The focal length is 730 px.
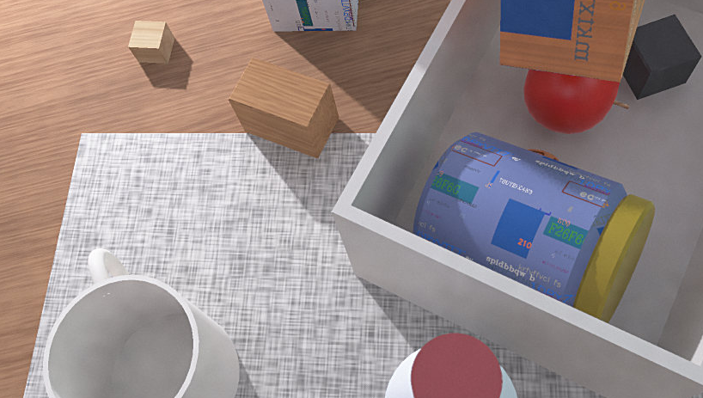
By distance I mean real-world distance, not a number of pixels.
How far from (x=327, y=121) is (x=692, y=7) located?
284mm

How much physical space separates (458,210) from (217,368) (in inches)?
6.73

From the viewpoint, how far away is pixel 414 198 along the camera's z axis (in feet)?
1.671

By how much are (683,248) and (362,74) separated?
0.847 ft

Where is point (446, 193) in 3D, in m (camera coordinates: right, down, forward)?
(0.053, -0.003, 0.401)

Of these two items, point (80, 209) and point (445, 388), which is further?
point (80, 209)

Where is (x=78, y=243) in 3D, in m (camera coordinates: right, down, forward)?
(-0.199, 0.033, 0.528)

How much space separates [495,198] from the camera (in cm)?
39.0

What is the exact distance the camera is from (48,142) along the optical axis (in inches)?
22.19

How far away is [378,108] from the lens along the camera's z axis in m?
0.543

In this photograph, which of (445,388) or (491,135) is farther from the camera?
(491,135)

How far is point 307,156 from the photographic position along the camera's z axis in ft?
1.752

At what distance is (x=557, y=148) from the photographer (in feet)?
1.679

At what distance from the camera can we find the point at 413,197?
510 mm

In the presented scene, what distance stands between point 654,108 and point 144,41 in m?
0.384

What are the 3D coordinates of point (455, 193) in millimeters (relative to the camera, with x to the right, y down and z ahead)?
(57, -3, 399)

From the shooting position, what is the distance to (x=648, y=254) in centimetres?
47.6

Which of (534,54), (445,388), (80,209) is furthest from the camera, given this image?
(80,209)

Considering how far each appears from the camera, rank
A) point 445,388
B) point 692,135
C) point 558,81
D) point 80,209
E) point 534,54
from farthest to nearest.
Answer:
point 80,209 → point 692,135 → point 558,81 → point 534,54 → point 445,388

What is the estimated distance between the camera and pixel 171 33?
58.1 centimetres

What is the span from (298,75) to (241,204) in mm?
102

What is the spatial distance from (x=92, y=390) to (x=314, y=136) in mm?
219
